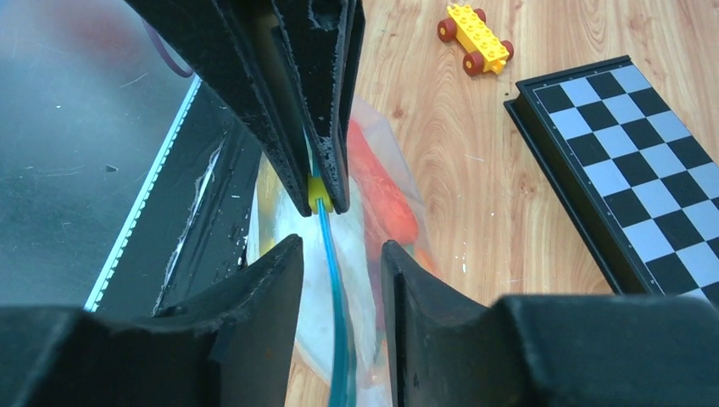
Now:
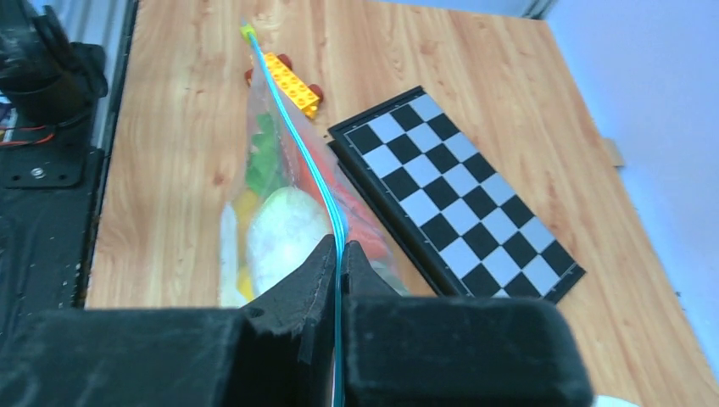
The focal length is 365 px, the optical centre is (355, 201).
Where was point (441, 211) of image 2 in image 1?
[632, 187]
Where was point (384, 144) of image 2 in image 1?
[575, 107]
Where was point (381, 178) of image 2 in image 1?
[566, 139]
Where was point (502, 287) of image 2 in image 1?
[700, 287]
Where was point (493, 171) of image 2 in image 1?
[708, 160]
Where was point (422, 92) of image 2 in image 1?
[629, 63]
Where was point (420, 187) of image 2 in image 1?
[611, 158]
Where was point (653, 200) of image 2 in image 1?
out of view
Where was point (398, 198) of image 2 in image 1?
[583, 164]
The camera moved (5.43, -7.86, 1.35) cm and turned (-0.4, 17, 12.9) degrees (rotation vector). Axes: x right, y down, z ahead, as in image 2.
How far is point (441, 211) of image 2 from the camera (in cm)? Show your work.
Same point in image 1: (632, 187)
Lens distortion: small
With the camera's turn undone = (632, 187) rotated by (0.4, -17, -12.9) degrees = (482, 145)
Shift in y = 145 - 211 = -66 px
Pixels from centre = 145 - 201 = -56 px
Depth = (focal length * move down - pixels from centre * move ahead) / shift = (365 * (-7.86) - (-56) * 1.35) / (-66) = (-2868.9 - (-75.6)) / (-66) = -2793.3 / (-66) = 42.3 cm
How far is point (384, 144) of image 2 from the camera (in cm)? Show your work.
Same point in image 1: (575, 107)
Lens distortion: small
With the camera's turn undone = (575, 107) rotated by (0.4, -17, -12.9) degrees = (425, 84)
Shift in y = 84 - 144 = -60 px
Pixels from centre = 84 - 201 = -117 px
Depth = (focal length * move down - pixels from centre * move ahead) / shift = (365 * (-7.86) - (-117) * 1.35) / (-60) = (-2868.9 - (-157.95)) / (-60) = -2710.95 / (-60) = 45.2 cm
